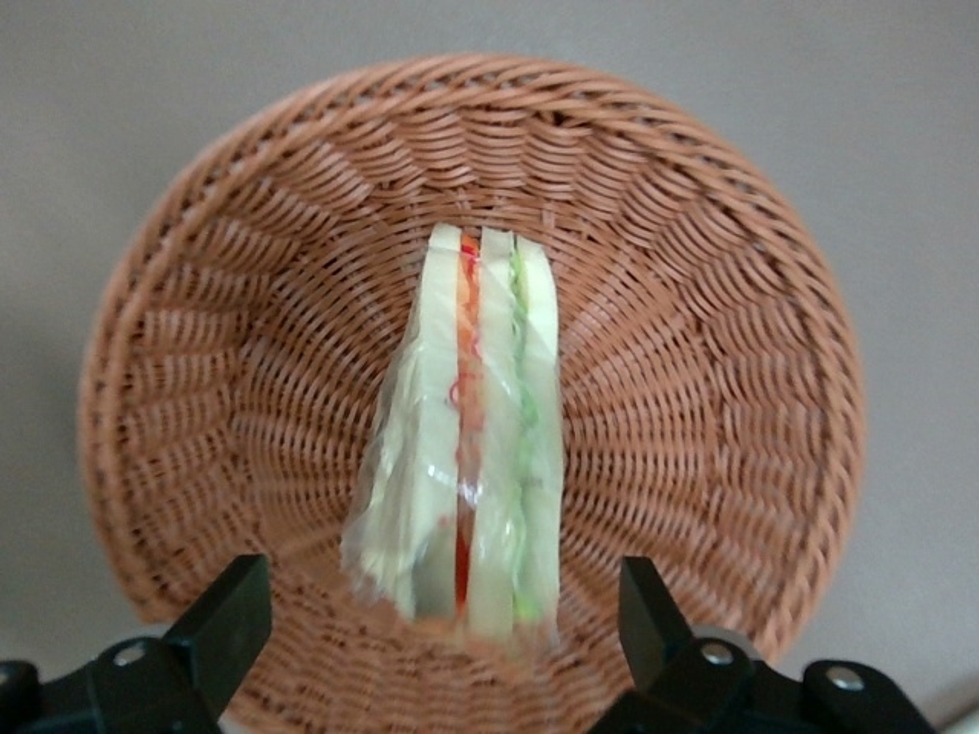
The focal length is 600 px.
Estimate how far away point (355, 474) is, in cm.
26.2
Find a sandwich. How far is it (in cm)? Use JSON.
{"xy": [467, 457], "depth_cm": 16.5}
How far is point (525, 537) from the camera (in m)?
0.158
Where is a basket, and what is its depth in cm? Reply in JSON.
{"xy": [230, 306], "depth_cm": 24.3}
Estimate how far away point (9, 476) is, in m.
0.281
